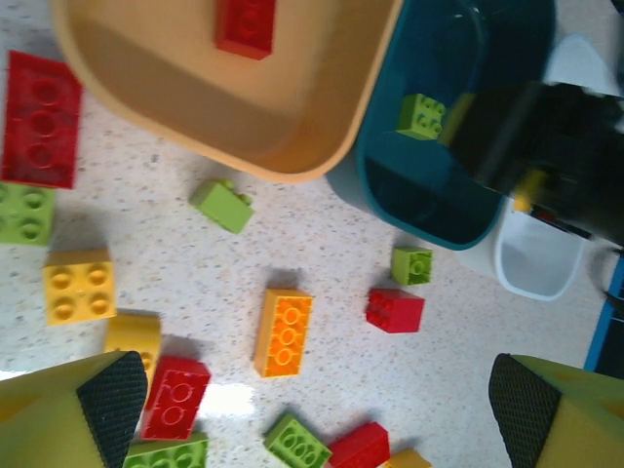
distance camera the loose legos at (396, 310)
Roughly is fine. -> I'd say 33 centimeters.
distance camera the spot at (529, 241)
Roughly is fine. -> I'd say 45 centimeters.
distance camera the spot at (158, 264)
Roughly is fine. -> I'd say 25 centimeters.
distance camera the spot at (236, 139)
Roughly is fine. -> I'd say 26 centimeters.
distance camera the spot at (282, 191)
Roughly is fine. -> I'd say 29 centimeters.
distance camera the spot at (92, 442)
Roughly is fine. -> I'd say 7 centimeters.
